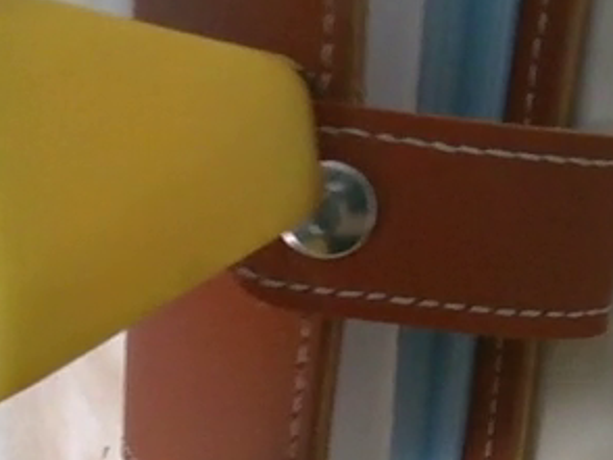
What's the distance to point 259,190 from the camera position in m?
Answer: 0.076 m
nearer the camera? point 455,86 or point 1,456
Answer: Point 455,86
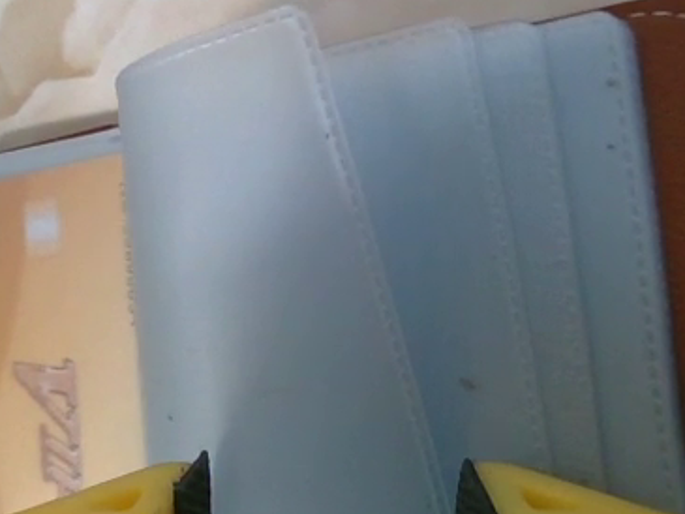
What's the distance to point 485,475 from the camera position in m?
Answer: 0.086 m
nearer the camera? point 119,287 or point 312,57
Answer: Point 312,57
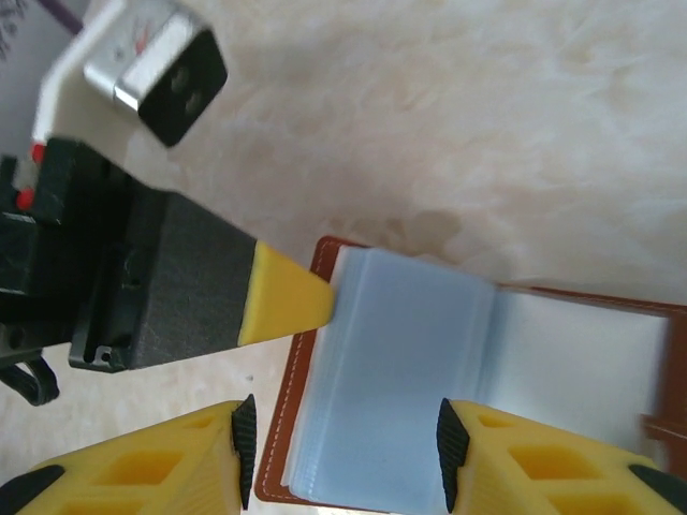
What's the distance to point 189,369 from the camera position in m?
Answer: 0.270 m
nearer the camera? point 584,164 or point 9,248
Answer: Point 9,248
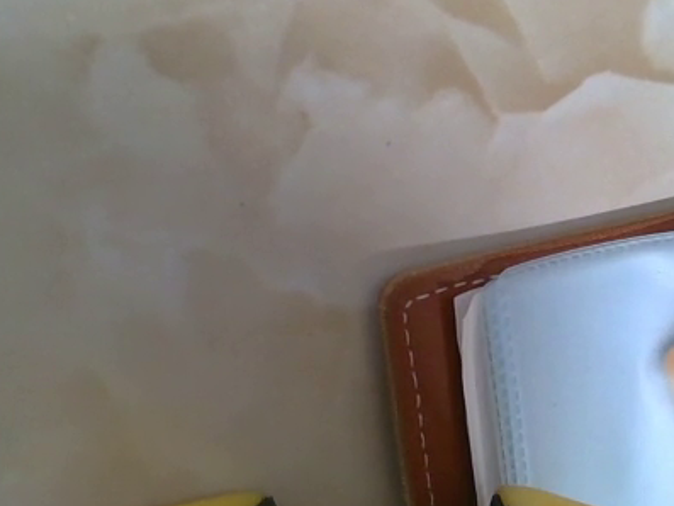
What's the distance to point 68,267 from the camera position in m?
Answer: 0.077 m
